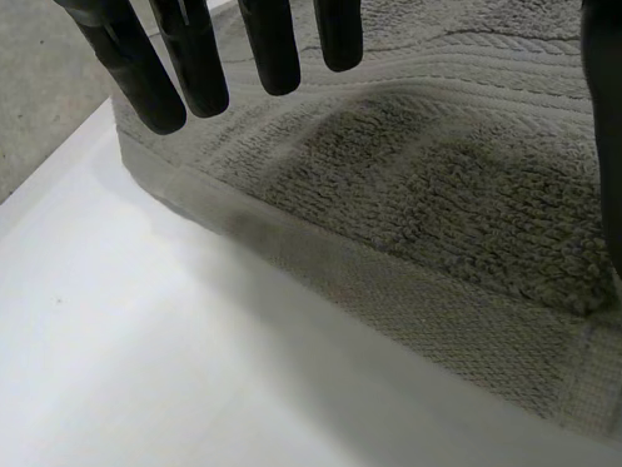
Question: depth from camera for the surface at [257, 443]
Report lengths in centimeters. Leave out the unit.
Answer: 12.2

Question: how far past the surface at [298, 440] is the surface at [98, 332], depth-wise
Report lengths in centimeters. Leave out the unit.
Answer: 9.6

Question: Does the surface at [105, 329] fall at a range of less than 10cm from the camera? (yes/no)
Answer: No

Question: Camera-to-surface at [137, 264] range (centimeters)? Leave out the unit.
Answer: 23.2

Question: depth of the surface at [123, 336]
Report lengths in centimeters. Leave out the unit.
Answer: 19.6

Question: What's the camera depth reading for the surface at [130, 212] (centimeters)? Leave out the unit.
Answer: 28.7

